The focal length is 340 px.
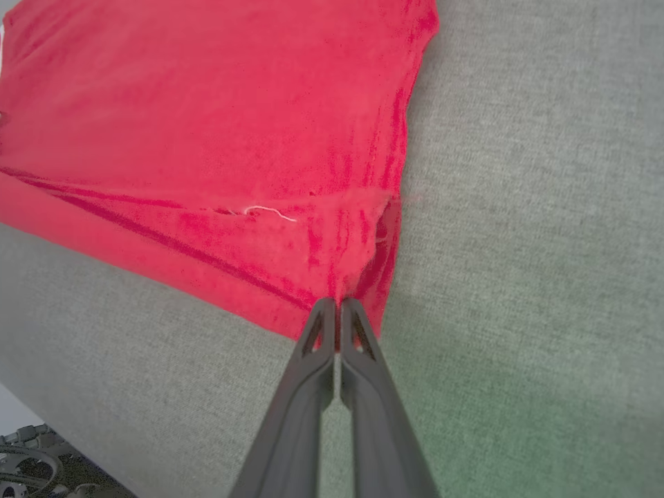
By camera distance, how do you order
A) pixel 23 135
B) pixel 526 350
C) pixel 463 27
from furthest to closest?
pixel 23 135 > pixel 463 27 > pixel 526 350

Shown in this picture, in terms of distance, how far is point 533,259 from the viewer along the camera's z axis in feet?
0.421

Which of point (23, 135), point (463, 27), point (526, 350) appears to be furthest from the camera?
point (23, 135)

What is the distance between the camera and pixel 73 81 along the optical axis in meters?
0.237

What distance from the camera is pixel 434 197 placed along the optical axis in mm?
146

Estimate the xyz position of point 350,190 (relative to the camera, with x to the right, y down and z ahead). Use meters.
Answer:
(0.008, -0.025, 0.146)

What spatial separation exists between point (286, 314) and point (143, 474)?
11.0 cm

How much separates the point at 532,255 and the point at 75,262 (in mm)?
244

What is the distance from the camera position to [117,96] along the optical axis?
21.6cm

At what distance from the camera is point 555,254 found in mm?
126

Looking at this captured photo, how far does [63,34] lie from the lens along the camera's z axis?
0.842ft

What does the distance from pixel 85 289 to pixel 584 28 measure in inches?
11.55

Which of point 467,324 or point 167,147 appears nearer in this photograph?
point 467,324

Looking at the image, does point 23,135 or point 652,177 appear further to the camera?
point 23,135

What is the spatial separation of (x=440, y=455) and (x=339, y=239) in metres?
0.088

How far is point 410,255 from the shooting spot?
143mm

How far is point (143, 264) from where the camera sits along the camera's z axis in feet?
0.568

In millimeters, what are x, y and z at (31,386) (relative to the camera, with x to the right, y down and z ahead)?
(-181, 83, 199)

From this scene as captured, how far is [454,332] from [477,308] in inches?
0.50

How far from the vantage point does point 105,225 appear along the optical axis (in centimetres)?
18.1

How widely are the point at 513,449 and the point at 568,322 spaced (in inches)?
1.91

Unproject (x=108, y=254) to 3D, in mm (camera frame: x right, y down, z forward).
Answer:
(-121, 3, 183)
